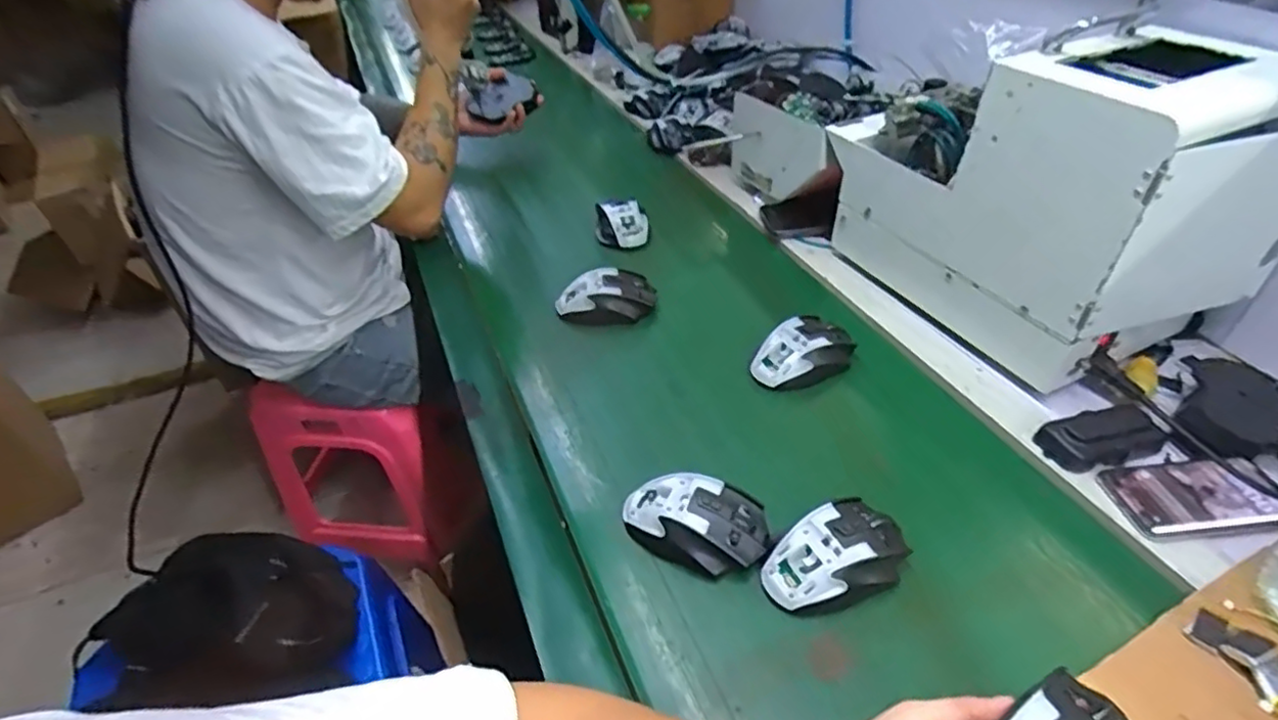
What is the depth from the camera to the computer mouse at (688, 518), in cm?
51.7
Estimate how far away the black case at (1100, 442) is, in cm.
57.3
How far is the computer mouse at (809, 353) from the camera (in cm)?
67.3
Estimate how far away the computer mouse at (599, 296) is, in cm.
76.5
